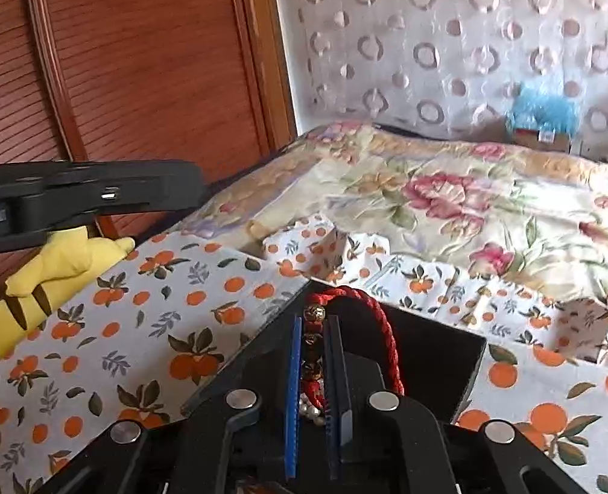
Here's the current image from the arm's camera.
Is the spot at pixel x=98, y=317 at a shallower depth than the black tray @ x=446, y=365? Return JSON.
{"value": false}
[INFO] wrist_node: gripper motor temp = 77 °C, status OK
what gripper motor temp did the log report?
77 °C
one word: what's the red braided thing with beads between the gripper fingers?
bracelet
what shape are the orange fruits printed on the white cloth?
round
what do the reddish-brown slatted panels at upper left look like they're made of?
They look like they're made of wood.
